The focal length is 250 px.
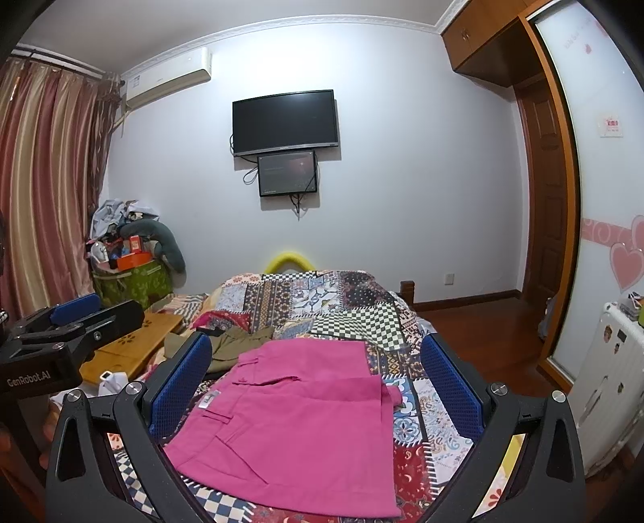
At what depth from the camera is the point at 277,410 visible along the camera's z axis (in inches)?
13.46

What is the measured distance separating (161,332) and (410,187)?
174.9 centimetres

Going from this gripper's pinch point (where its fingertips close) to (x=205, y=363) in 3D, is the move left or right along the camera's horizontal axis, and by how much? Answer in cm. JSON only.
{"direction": "left", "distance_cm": 5.2}

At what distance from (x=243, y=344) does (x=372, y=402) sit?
0.420 meters

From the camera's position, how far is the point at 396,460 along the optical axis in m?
0.281

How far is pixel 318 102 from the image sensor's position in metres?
1.452

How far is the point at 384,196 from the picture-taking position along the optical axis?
1674mm

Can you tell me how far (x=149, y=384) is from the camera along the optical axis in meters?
0.070

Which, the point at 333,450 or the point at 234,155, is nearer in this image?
the point at 333,450

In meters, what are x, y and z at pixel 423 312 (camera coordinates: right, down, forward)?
(0.879, 0.373, 1.858)

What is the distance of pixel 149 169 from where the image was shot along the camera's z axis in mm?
1649

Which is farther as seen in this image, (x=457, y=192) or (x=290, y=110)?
(x=457, y=192)

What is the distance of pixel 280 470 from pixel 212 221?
179.2 cm

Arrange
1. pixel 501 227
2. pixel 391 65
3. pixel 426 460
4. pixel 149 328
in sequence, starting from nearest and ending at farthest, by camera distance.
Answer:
pixel 426 460
pixel 149 328
pixel 391 65
pixel 501 227

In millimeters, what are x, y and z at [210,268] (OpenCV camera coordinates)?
(-819, 14, 1839)

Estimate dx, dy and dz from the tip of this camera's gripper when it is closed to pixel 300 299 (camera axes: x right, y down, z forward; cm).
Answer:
(-5.9, 9.2, 82.9)

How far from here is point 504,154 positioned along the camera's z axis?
152.6 centimetres

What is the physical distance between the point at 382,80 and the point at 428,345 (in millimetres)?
2016

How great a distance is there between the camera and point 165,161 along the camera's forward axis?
5.364ft

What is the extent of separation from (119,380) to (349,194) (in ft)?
5.438

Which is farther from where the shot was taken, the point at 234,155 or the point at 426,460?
the point at 234,155

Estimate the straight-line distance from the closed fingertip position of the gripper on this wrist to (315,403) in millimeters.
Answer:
305

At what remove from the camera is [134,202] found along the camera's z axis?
1636mm

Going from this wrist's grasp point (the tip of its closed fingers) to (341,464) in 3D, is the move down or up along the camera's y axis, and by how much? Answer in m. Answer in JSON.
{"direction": "down", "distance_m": 0.219}

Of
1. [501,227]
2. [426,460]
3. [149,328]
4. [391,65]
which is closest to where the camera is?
[426,460]

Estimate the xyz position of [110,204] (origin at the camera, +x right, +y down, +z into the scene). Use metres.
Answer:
(-1.778, -0.542, 1.575)

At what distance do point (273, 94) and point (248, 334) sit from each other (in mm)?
1592
